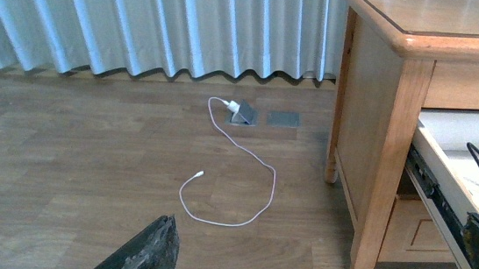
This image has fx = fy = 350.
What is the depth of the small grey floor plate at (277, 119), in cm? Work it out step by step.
Real size ≈ 12.3 cm
Edge pixels: (267, 118), (299, 120)
Size in pixels = √((299 - 267)² + (120 - 118)²) = 32 px
Depth = focal length · real size / size in pixels = 350 · 12.3 / 32 = 134.5 cm
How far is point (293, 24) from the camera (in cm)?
148.9
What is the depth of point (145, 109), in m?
1.376
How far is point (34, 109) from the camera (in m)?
1.348
